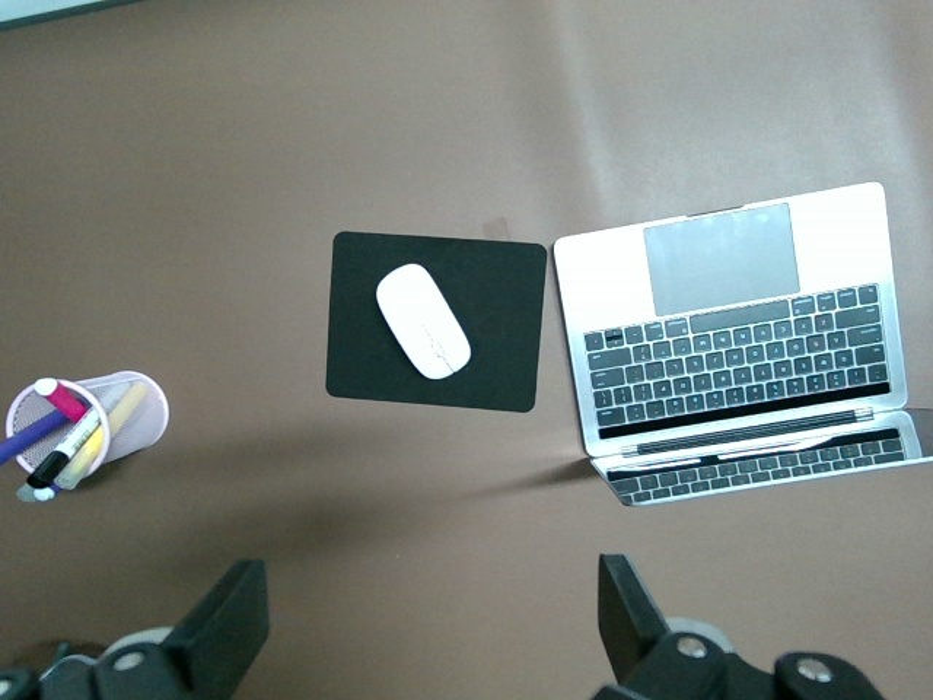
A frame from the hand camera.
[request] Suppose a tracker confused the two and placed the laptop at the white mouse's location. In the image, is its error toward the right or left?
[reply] Left.
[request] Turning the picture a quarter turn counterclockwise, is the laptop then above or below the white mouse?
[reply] Above.
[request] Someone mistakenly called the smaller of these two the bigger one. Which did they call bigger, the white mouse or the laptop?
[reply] The white mouse.
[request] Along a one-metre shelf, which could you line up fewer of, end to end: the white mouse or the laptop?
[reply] The laptop.
